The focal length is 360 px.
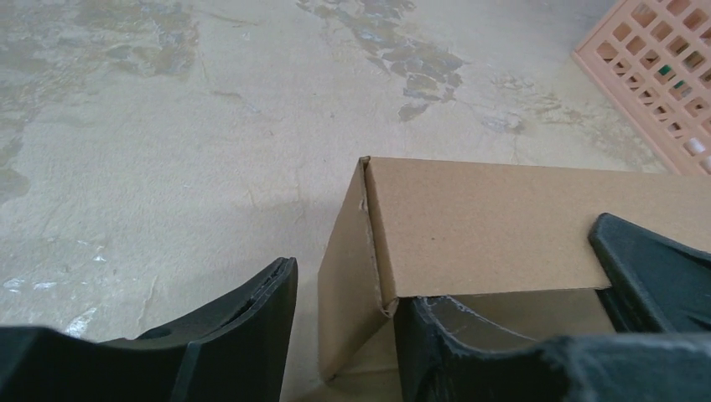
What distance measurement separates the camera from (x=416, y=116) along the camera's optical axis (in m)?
0.27

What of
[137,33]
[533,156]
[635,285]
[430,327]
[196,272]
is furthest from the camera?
[533,156]

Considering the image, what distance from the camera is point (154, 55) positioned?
0.23m

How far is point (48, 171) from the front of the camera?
6.90 inches

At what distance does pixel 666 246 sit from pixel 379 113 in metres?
0.19

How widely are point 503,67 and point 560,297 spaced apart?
29.5 centimetres

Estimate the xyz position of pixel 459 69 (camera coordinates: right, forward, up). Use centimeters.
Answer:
(8.9, 32.5, 12.2)

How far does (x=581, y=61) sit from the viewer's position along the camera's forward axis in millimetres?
395

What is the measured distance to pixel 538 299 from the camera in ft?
0.38

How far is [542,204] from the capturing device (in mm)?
129

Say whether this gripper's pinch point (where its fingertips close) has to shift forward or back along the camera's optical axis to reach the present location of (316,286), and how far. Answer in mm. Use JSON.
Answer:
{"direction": "forward", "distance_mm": 36}

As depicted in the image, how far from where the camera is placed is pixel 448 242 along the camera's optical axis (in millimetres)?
110

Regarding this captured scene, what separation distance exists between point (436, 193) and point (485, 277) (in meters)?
0.03

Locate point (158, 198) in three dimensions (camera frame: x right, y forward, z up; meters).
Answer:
(-0.104, 0.184, 0.003)

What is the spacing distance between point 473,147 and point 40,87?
275mm

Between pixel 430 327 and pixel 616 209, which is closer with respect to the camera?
pixel 430 327

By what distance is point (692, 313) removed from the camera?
0.349 feet

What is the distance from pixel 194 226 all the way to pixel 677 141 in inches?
16.37

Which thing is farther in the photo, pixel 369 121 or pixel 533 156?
pixel 533 156

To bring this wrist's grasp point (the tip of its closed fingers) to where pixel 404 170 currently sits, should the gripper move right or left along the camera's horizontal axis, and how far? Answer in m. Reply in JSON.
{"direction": "right", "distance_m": 0.023}

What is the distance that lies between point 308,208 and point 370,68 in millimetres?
143

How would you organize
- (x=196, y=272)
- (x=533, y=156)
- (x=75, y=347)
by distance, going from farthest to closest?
(x=533, y=156), (x=196, y=272), (x=75, y=347)

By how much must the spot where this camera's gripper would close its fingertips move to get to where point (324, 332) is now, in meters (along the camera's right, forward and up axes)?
(-0.009, 0.014, -0.033)

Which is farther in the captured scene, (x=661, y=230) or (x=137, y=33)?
(x=137, y=33)

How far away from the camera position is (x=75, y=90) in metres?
0.20

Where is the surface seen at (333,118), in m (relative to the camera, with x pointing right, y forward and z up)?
(-0.019, 0.249, 0.059)

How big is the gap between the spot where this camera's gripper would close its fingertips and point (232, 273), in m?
0.06
